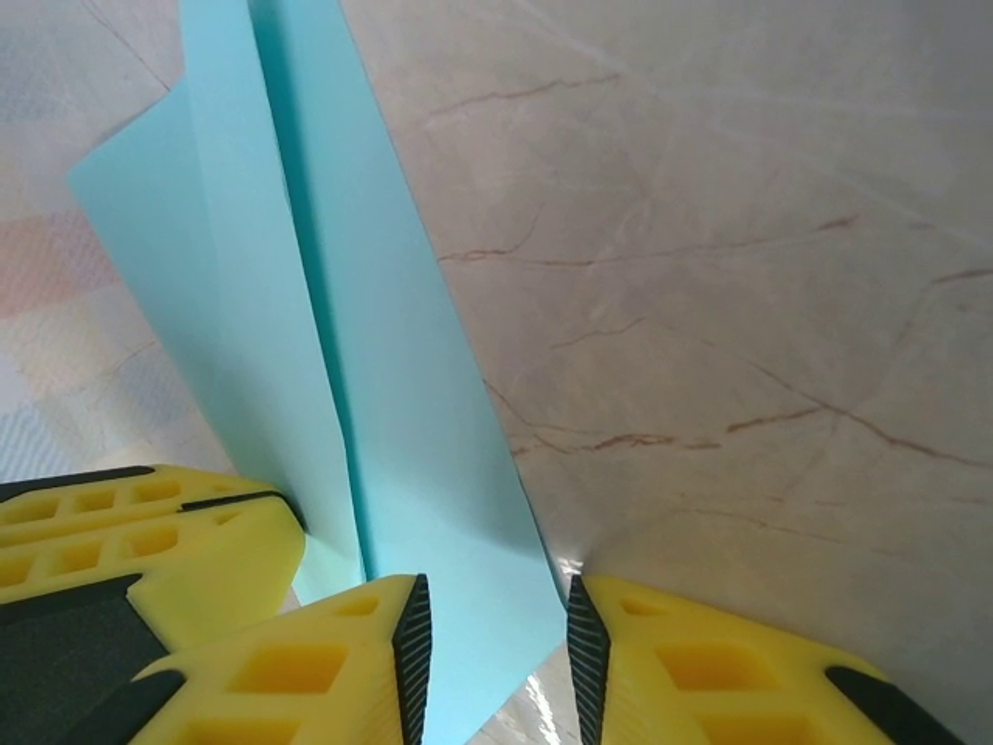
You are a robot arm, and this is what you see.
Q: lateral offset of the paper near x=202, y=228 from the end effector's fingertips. Left by 5.5 centimeters
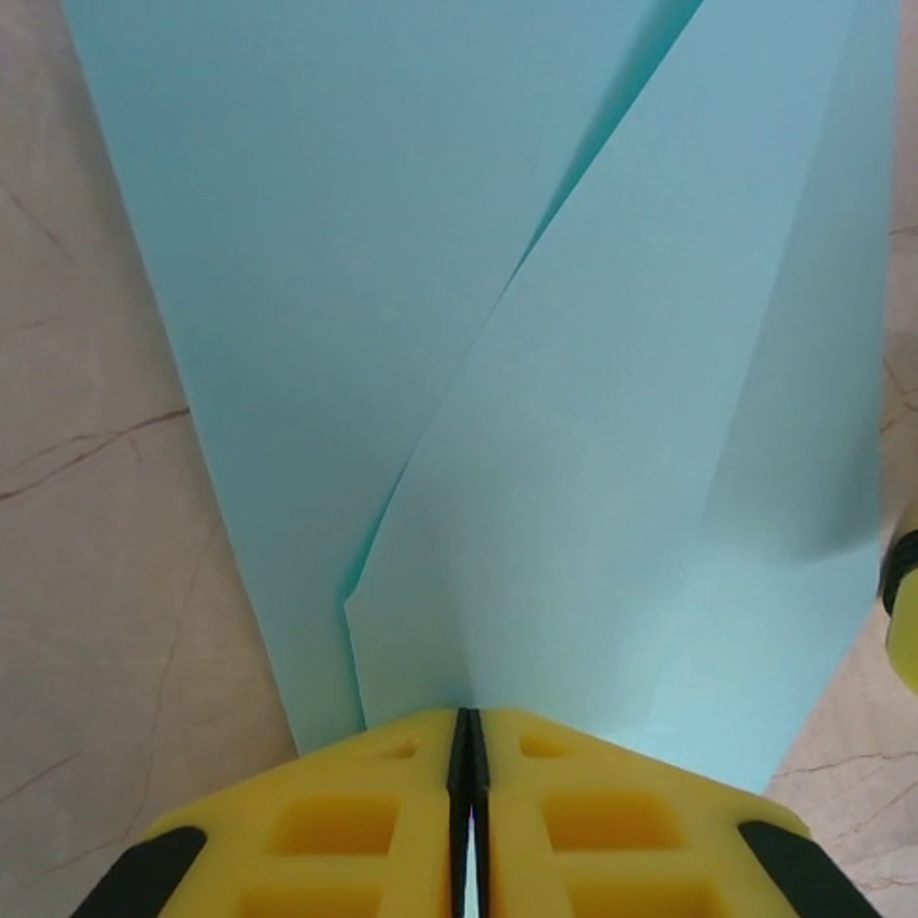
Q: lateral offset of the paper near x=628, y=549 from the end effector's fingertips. Right by 2.1 centimeters
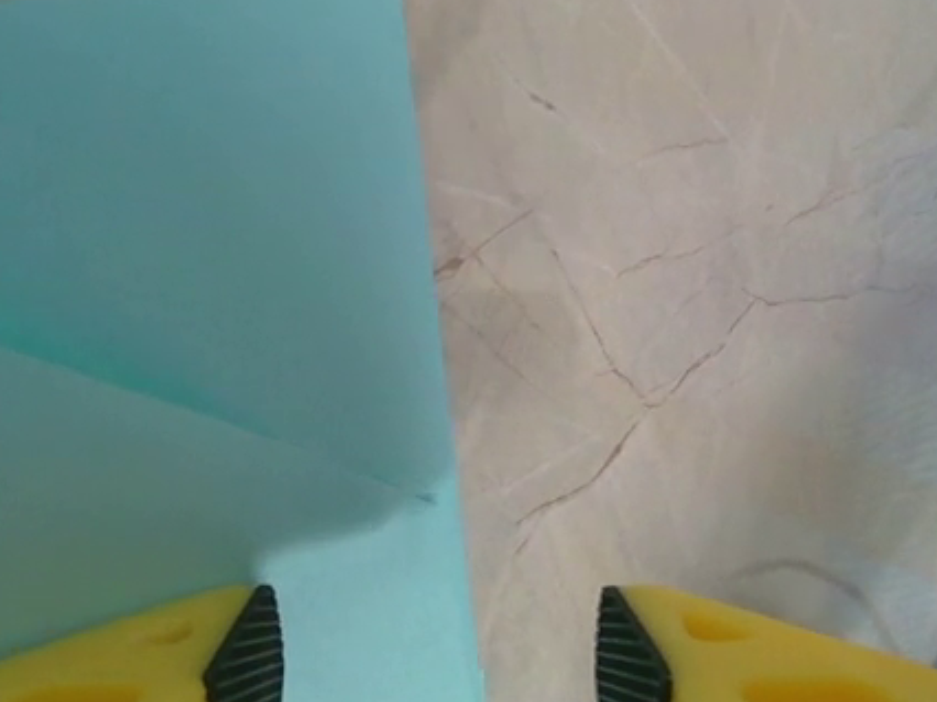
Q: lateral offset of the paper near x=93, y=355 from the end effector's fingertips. Left by 3.0 centimeters
